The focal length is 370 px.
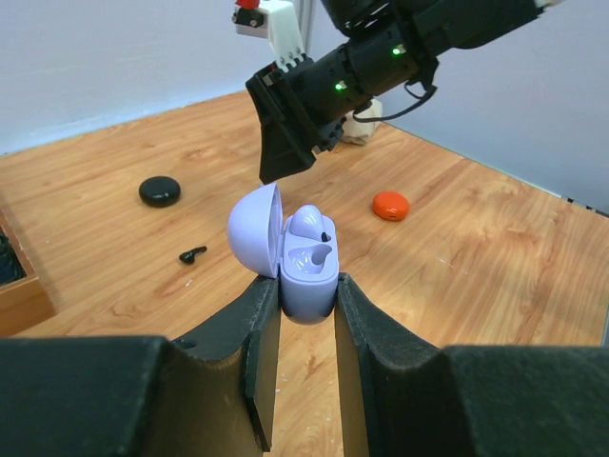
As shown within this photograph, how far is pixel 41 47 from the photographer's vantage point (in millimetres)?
497

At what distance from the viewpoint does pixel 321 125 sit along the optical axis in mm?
358

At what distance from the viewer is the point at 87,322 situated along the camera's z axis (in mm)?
324

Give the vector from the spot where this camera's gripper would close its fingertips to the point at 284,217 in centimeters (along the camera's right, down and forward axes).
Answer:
(-3.1, -3.7, 32.1)

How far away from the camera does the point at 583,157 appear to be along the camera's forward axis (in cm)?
63.2

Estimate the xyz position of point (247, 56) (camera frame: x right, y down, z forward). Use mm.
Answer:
(-132, -370, 781)

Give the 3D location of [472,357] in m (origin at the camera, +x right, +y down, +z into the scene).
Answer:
(0.014, 0.011, 0.033)

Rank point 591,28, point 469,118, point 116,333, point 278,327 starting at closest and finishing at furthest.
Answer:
point 278,327, point 116,333, point 591,28, point 469,118

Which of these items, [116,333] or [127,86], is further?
[127,86]

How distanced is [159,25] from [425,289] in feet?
1.918

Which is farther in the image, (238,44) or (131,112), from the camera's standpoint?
(238,44)

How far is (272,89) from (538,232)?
1.367 ft

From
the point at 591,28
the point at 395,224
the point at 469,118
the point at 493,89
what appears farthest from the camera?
the point at 469,118

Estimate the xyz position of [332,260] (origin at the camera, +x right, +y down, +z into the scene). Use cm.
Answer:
(0.8, 1.0, 13.0)

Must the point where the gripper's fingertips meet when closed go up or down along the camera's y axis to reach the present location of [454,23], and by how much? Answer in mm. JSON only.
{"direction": "up", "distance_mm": 166}

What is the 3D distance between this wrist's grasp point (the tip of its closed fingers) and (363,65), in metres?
0.228

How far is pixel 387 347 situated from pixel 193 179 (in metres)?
0.479

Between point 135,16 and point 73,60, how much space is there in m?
0.117

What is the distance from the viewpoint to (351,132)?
61.9 centimetres

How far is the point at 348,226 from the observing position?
1.558ft

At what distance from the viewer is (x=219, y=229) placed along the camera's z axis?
438 millimetres

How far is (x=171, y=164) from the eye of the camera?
532mm

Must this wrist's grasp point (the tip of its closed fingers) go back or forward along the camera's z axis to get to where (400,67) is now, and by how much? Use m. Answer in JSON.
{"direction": "forward", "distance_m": 0.151}

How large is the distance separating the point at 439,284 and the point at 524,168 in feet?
1.399

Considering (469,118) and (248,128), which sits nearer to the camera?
(248,128)

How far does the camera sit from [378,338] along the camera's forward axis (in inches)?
3.19

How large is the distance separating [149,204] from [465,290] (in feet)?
1.258
